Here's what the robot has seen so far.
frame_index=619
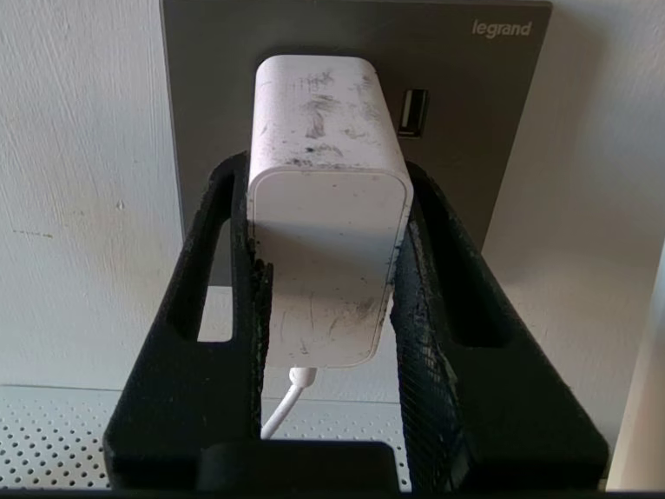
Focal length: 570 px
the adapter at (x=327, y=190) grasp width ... 2.9 centimetres
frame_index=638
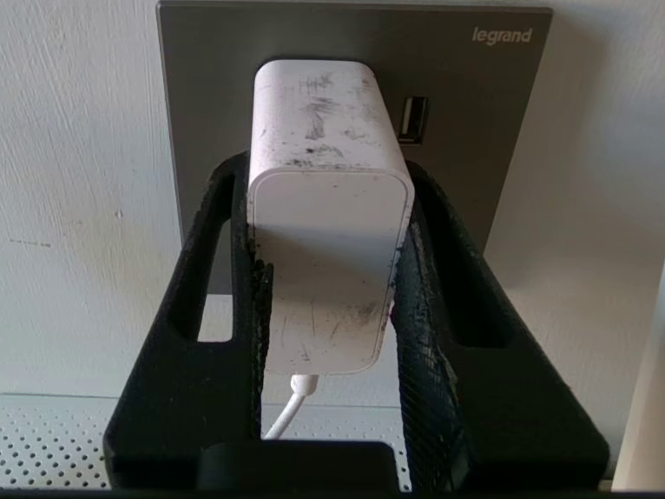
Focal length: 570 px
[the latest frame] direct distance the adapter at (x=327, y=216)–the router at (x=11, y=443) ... 18.2 centimetres
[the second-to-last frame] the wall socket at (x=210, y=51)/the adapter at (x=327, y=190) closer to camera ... the adapter
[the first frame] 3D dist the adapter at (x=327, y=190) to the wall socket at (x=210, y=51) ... 5.1 centimetres
